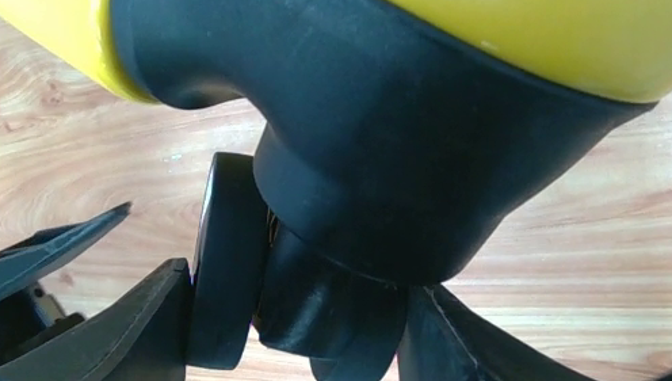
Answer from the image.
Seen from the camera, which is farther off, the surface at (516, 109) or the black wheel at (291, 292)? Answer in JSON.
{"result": "black wheel at (291, 292)"}
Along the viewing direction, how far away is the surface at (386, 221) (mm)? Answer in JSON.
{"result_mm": 107}
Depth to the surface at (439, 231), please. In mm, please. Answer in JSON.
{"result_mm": 108}
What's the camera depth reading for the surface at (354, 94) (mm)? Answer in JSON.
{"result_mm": 89}
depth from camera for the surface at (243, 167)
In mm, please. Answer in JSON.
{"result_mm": 132}
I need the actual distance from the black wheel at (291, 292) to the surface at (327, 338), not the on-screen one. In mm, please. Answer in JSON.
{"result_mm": 14}
